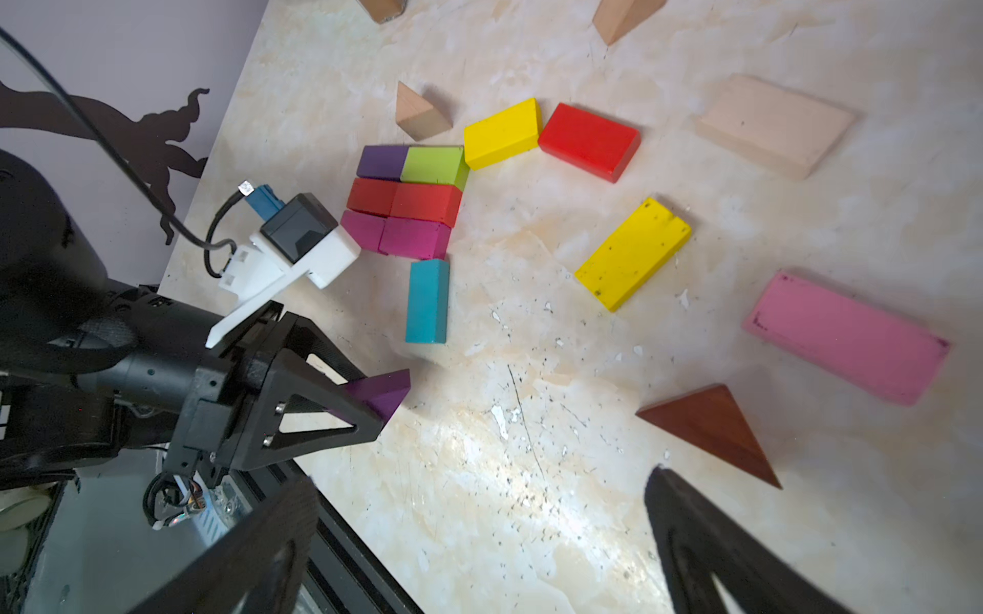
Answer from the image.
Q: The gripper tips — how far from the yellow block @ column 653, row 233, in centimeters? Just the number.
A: 17.2
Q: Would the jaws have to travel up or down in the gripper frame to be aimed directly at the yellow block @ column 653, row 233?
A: up
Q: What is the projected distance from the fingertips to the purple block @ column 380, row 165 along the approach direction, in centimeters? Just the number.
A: 28.8
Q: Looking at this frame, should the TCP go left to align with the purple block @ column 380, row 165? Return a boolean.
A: True
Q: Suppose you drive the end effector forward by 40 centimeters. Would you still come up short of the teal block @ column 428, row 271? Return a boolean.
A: False
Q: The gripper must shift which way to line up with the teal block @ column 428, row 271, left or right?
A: left
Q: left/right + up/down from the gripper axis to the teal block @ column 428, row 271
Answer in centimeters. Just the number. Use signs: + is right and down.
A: [-4.3, 2.1]
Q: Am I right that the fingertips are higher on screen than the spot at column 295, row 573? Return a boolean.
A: True
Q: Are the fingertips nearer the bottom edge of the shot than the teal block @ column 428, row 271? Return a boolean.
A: True
